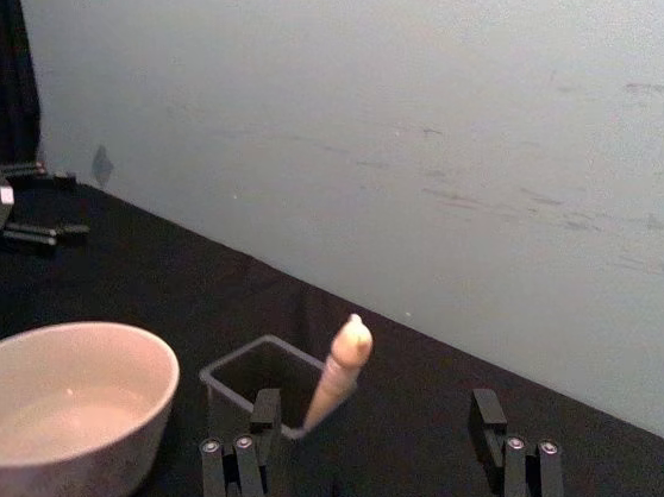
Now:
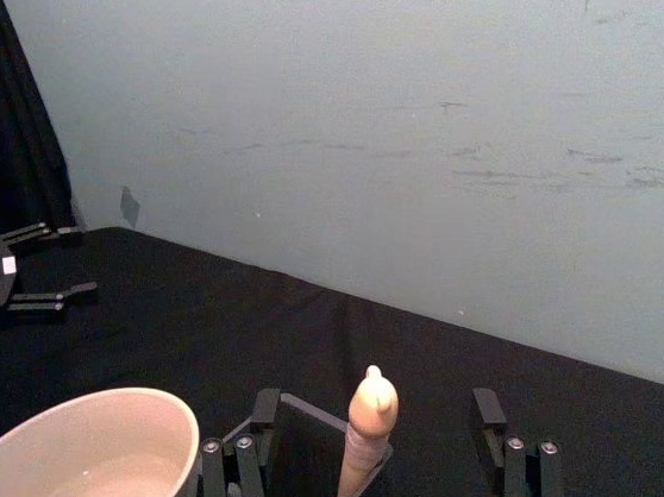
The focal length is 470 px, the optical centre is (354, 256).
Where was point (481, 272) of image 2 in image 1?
[431, 280]
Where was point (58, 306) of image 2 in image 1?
[51, 241]
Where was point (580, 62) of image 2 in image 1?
[541, 118]
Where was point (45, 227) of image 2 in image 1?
[41, 168]
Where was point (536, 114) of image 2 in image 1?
[499, 153]
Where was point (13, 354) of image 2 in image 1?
out of view
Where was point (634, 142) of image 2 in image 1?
[572, 190]
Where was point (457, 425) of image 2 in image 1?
[393, 402]
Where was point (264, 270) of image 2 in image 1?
[231, 249]
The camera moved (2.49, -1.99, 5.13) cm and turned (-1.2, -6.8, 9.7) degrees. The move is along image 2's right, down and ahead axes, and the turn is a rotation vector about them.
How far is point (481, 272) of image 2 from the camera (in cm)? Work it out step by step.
In image 1: (431, 280)
Lens distortion: small
Without the rotation = (431, 280) rotated by (1.2, 6.8, -9.7) degrees = (492, 252)
Parallax in y = 252 - 272 = -20 px
Pixels from centre = 252 - 256 = -4 px
Depth = (focal length * move down - pixels from centre * move ahead) / parallax = (470 * (-1.99) - (-4) * 5.13) / (-20) = (-935.3 - (-20.52)) / (-20) = -914.78 / (-20) = 45.7 cm
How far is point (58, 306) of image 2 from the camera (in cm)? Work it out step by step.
In image 1: (51, 241)
Lens distortion: small
Without the rotation = (51, 241) rotated by (1.2, 6.8, -9.7) degrees = (125, 276)
Parallax in x = 125 - 58 = 67 px
Pixels from centre = 125 - 354 = -229 px
Depth = (focal length * move right - pixels from centre * move ahead) / parallax = (470 * 2.49 - (-229) * 5.13) / 67 = (1170.3 - (-1174.77)) / 67 = 2345.07 / 67 = 35.0 cm
